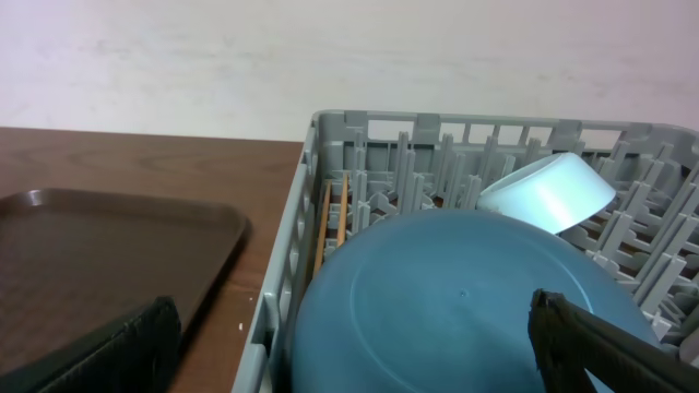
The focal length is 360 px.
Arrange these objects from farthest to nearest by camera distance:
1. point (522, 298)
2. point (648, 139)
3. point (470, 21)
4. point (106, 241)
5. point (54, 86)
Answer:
point (54, 86)
point (470, 21)
point (648, 139)
point (106, 241)
point (522, 298)

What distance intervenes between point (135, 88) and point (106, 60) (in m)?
0.06

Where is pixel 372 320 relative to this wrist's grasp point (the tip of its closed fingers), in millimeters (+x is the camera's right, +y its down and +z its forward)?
(13, 25, 75)

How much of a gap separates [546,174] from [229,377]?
0.29 metres

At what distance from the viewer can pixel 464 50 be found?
20.72 inches

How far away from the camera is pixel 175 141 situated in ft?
2.00

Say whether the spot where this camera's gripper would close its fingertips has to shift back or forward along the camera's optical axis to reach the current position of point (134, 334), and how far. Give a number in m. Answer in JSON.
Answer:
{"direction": "back", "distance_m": 0.018}

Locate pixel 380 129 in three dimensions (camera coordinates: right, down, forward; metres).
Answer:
(0.046, -0.087, 0.473)

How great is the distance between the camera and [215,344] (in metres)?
0.27

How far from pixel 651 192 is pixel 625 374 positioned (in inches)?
20.20

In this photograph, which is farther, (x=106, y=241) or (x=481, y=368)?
(x=106, y=241)

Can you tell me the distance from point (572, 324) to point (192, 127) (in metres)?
0.65

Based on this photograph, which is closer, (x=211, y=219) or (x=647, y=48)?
(x=211, y=219)

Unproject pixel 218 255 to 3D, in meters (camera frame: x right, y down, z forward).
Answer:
(-0.130, 0.062, 0.360)

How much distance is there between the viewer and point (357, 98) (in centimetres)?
57.2

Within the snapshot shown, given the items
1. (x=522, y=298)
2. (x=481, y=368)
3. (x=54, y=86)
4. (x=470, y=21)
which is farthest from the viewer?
(x=54, y=86)

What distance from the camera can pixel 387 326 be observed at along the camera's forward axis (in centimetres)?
16.5

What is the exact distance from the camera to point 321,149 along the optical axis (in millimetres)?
453

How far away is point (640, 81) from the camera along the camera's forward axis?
1.739 feet

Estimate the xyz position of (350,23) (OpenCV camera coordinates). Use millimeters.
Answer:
(6, -252, 519)

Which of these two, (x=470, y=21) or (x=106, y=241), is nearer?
(x=106, y=241)

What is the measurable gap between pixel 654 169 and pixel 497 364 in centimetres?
41.3

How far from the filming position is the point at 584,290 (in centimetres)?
17.3

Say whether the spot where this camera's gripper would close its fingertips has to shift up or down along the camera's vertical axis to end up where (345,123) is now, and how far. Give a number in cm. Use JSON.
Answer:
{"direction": "up", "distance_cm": 12.8}

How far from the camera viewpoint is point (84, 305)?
0.30m

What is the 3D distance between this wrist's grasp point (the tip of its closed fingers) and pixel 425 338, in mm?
77

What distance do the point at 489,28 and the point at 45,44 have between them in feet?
2.28
